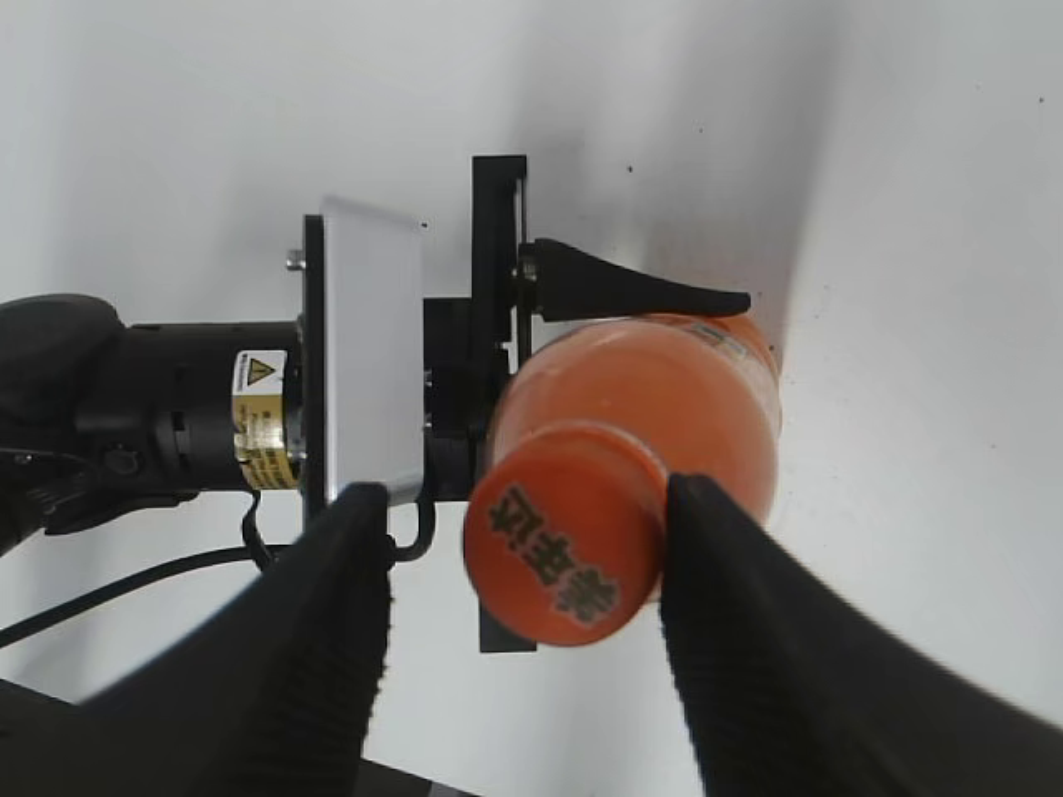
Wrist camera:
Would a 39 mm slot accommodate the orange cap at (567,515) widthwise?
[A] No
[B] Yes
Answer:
B
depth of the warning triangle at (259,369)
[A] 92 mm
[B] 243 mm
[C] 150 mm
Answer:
B
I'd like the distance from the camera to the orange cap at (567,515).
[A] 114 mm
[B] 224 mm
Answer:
A
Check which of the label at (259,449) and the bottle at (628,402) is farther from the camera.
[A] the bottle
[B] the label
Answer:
B
